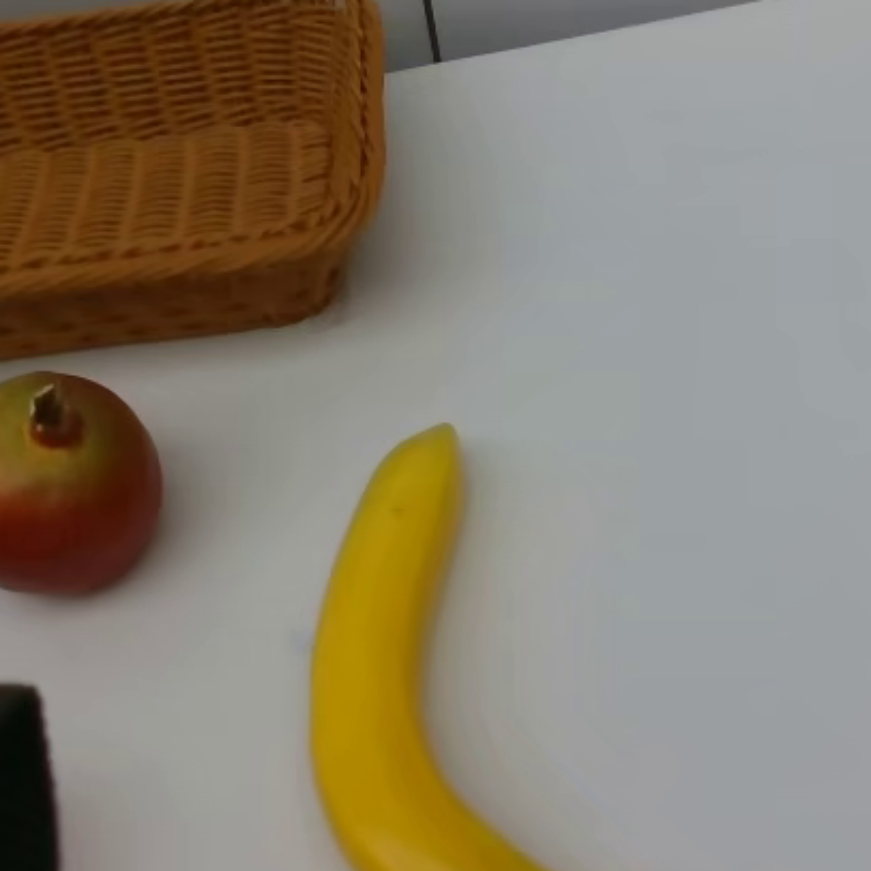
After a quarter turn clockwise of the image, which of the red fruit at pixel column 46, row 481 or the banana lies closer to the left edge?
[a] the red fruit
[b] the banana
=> b
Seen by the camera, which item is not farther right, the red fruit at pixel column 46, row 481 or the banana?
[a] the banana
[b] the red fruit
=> b
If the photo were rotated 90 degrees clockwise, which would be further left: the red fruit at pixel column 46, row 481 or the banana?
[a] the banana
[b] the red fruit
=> a
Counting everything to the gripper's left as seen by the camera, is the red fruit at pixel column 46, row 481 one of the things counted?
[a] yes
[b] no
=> a
